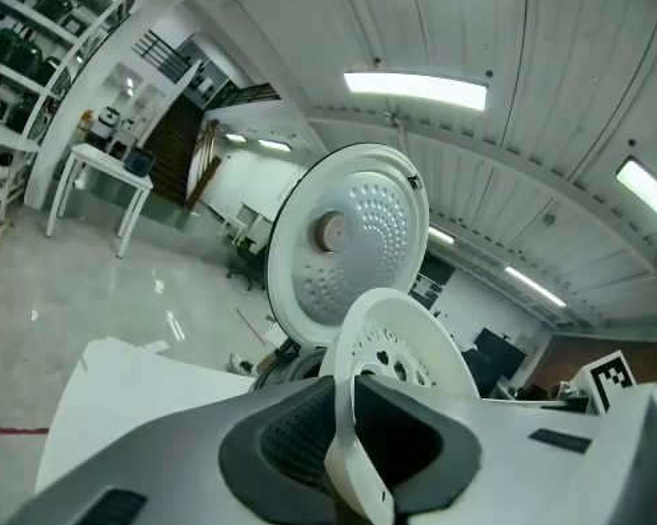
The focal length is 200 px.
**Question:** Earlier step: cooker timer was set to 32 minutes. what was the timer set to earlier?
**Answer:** 32 minutes

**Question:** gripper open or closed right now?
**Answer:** It's closed on the rim of a white perforated basket.

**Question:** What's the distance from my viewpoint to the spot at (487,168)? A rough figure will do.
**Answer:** Approximately 6 feet.

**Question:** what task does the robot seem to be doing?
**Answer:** Moving a steamer basket in or out of a cooker

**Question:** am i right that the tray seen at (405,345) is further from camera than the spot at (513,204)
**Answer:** No.

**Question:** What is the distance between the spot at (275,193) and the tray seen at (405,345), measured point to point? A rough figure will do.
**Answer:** Approximately 15 feet.

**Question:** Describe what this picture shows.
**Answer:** A wrist camera view of a gripper holding a white perforated basket in front of a cooker with its lid raised, in a large room with ceiling lights and a white table in the background.

